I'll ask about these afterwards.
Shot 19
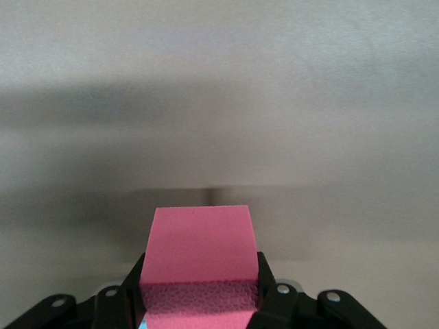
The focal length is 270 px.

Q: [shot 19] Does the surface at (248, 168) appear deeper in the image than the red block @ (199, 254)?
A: yes
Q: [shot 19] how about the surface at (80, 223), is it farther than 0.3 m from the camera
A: no
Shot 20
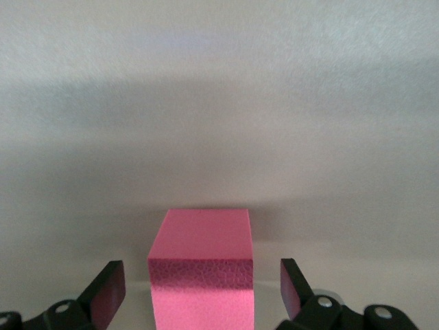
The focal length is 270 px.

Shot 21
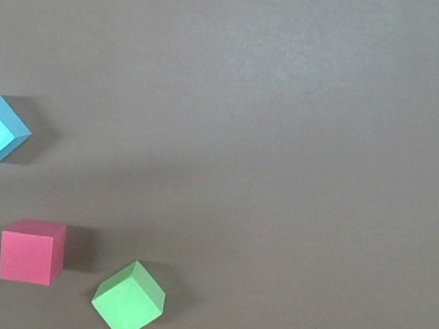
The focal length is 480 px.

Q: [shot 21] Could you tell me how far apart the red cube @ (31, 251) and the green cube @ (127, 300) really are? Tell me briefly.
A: About 0.125 m.
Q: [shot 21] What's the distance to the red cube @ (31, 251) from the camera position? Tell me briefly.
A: The depth is 0.542 m.
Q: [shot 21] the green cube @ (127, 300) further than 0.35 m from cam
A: yes
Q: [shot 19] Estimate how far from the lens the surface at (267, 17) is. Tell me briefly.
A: Close to 0.173 m.
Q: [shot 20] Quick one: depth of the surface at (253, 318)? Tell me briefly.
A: That's 0.147 m.
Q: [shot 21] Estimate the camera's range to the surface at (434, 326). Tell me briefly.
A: Maybe 0.628 m.
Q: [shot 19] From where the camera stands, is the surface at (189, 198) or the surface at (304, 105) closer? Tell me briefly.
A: the surface at (304, 105)
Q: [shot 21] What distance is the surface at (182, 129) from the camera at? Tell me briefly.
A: The surface at (182, 129) sits about 0.586 m away.
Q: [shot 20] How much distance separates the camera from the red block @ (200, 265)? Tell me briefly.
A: Estimated at 0.139 m.
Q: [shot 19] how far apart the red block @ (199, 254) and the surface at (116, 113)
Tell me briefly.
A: Somewhere around 0.127 m.
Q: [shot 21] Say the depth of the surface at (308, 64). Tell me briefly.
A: Roughly 0.580 m.
